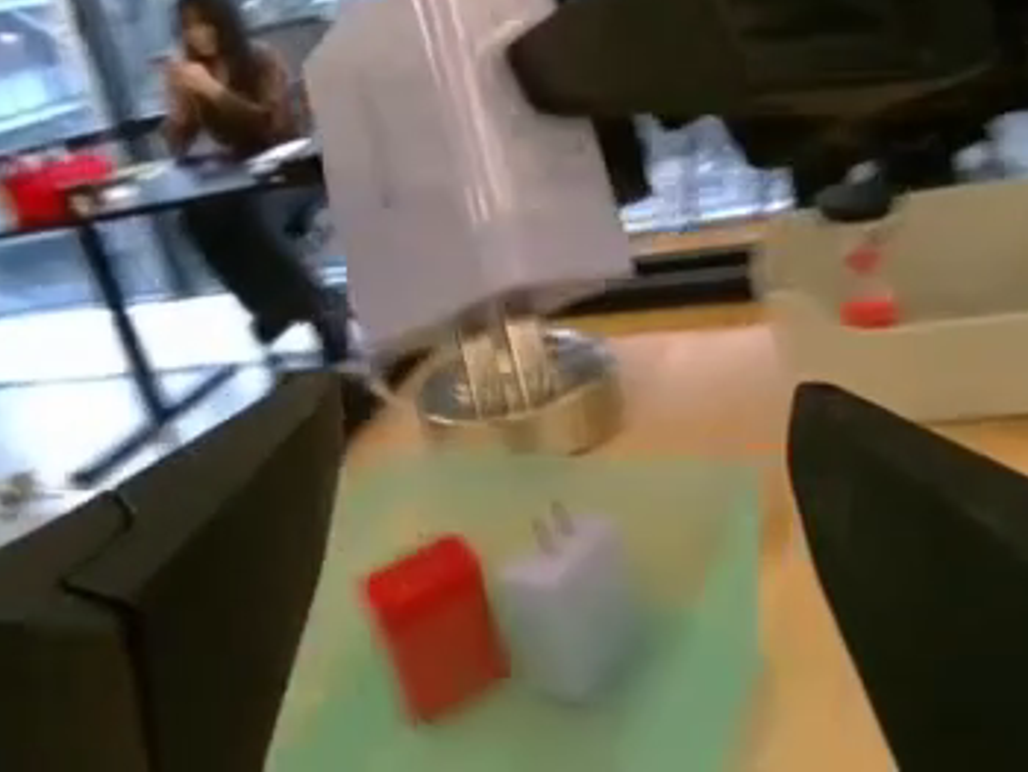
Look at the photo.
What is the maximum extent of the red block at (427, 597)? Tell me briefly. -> 6.6 cm.
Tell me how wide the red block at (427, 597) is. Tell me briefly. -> Around 4.2 cm across.
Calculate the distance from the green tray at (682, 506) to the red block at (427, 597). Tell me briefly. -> Around 10.8 cm, point to point.
